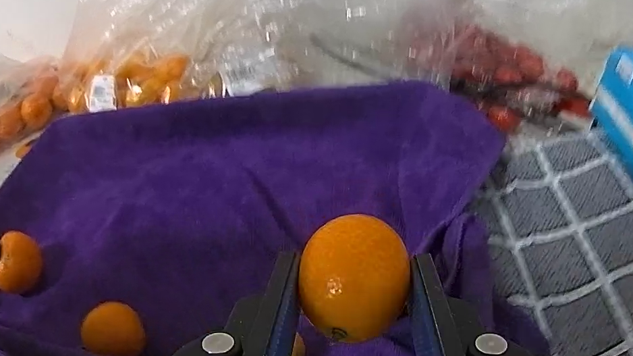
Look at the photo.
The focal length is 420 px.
If the gripper picked up the large orange located at column 355, row 261, would it bring it closer to the camera or farther from the camera to place it at the purple towel located at column 164, row 210?
farther
Imagine someone sliding the large orange located at column 355, row 261 over to the purple towel located at column 164, row 210. Right or left, in the image?
left
Is the large orange located at column 355, row 261 under 0.6 in across? Write 1 for yes and 0 for no.
0
